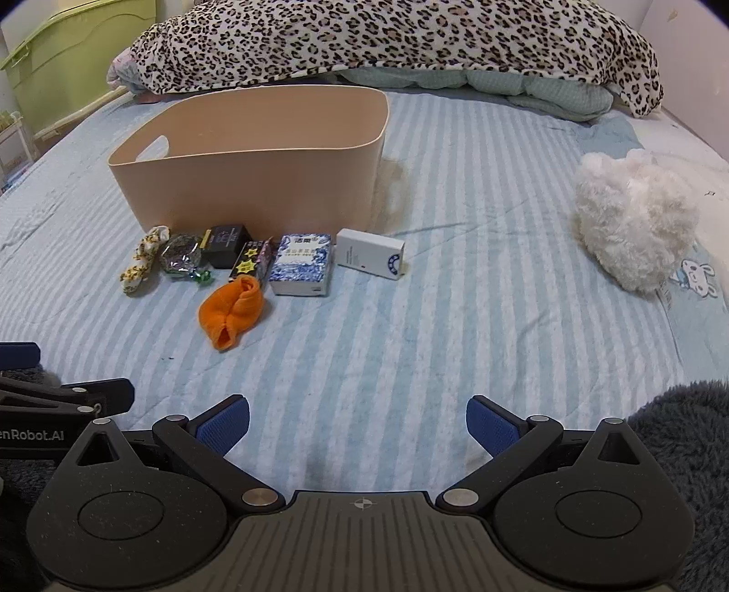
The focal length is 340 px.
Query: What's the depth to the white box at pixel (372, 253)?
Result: 28.5 centimeters.
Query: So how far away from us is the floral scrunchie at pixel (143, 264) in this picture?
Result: 27.5 centimeters.
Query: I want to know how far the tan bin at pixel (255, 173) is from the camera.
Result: 25.2 centimeters.
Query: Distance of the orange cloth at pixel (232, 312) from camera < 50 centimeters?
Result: Yes.
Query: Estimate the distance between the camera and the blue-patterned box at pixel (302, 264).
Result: 27.9 centimeters.
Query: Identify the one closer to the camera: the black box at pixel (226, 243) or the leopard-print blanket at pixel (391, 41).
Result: The black box.
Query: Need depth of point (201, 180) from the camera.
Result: 25.7 centimeters.
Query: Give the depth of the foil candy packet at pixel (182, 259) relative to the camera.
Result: 29.2 centimeters.
